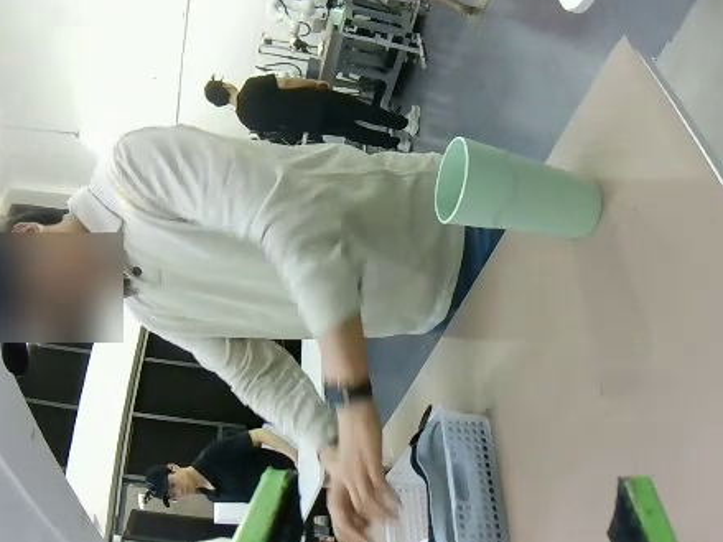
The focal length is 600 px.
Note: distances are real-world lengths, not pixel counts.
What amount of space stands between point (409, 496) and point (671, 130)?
719mm

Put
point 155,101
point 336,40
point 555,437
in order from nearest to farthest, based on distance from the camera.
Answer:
point 555,437 < point 336,40 < point 155,101

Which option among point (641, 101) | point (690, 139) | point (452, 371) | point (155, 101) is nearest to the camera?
point (690, 139)

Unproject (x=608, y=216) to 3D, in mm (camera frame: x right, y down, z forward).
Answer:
(249, -57, 566)

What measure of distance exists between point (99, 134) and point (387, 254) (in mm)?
5255

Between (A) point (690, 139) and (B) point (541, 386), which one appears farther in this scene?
(B) point (541, 386)

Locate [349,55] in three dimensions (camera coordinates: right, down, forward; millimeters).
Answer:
(-129, -1936, 5118)

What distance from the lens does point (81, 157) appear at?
5382 millimetres

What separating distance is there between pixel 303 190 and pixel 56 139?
5.312m

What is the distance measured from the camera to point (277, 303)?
0.991 m

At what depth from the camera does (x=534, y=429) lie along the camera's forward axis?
0.648 m

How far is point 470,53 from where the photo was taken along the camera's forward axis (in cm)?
373.5

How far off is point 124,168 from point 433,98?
3.783 metres

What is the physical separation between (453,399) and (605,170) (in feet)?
1.510

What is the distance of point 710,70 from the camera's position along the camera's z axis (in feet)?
5.006

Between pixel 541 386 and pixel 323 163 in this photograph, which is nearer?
pixel 541 386

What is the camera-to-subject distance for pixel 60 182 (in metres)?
5.419

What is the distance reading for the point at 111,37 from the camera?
4.836m

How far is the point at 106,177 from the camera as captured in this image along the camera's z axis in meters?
0.867

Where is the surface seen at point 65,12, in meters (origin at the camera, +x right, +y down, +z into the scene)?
(-2.644, -2.281, 4.474)

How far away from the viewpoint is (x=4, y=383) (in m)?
2.923

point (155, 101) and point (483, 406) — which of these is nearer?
point (483, 406)

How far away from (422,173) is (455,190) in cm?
41.0
